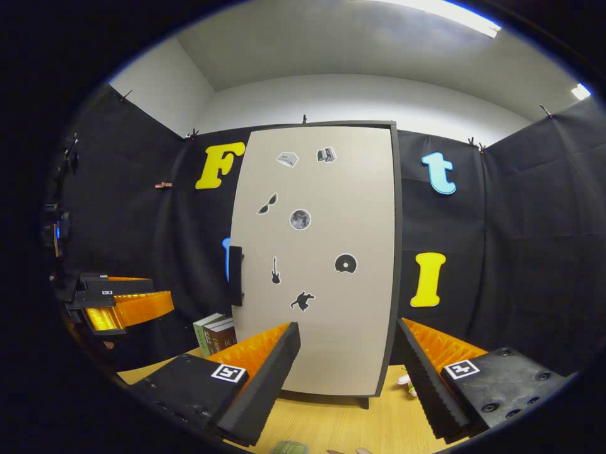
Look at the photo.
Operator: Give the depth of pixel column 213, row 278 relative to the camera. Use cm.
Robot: 84.9
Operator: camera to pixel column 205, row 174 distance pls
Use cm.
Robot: 94.2
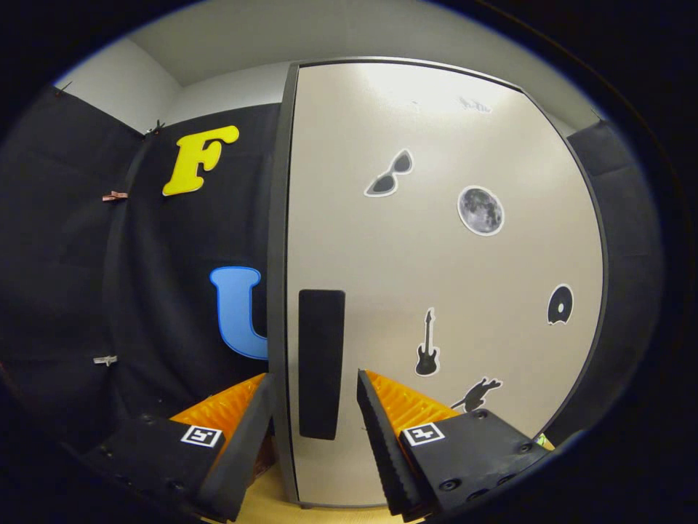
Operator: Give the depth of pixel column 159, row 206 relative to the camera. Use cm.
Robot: 53.3
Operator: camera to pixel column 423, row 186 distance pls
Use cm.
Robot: 17.3
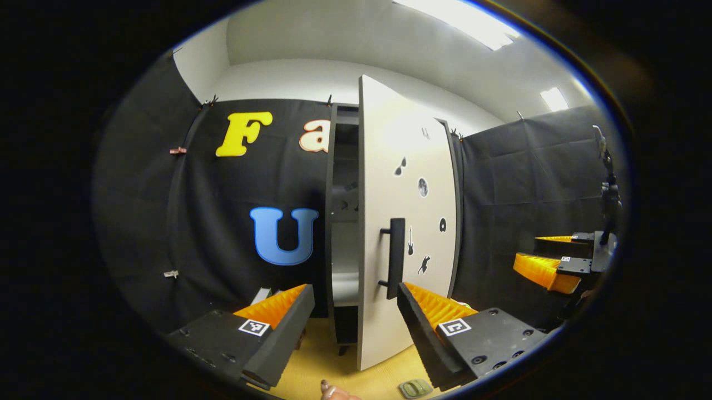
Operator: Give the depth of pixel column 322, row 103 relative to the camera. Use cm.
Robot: 93.5
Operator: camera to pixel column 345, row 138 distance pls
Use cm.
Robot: 65.1
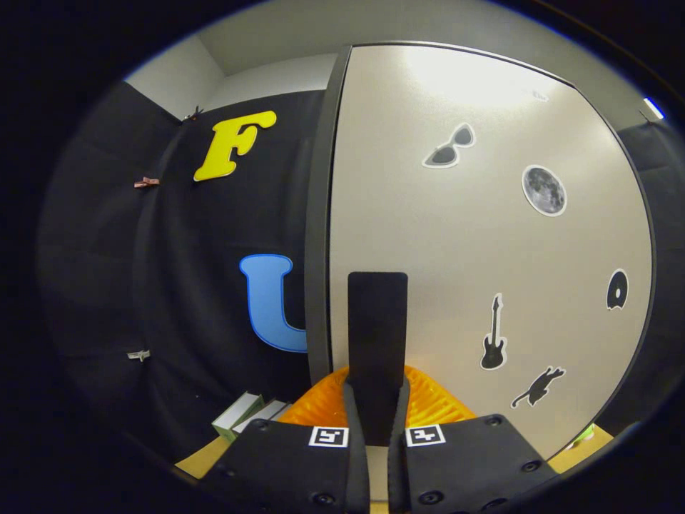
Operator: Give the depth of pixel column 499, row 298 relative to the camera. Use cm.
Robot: 12.1
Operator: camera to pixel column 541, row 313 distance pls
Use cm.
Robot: 11.1
